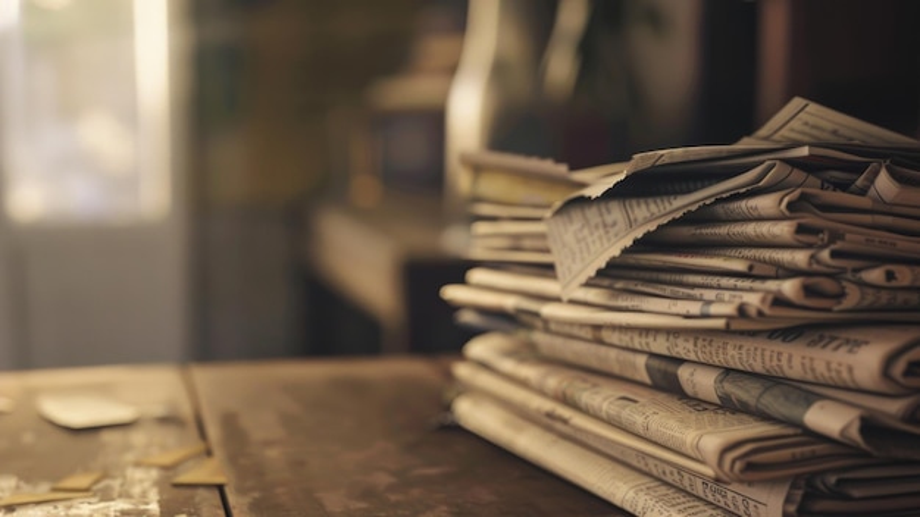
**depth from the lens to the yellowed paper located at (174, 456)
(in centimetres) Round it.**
around 131 cm

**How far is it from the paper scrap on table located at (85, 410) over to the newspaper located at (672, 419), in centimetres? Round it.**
around 59 cm

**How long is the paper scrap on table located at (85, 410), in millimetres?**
around 87 mm

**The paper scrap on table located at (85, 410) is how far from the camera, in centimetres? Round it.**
around 146 cm

